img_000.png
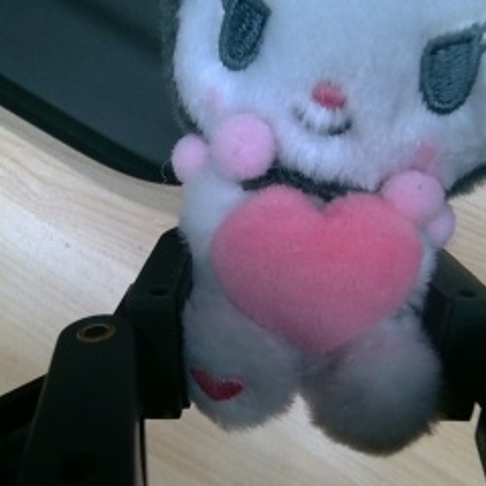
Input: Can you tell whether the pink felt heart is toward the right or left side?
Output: right
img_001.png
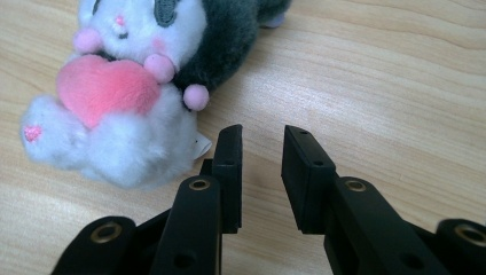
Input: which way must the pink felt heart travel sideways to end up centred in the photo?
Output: right
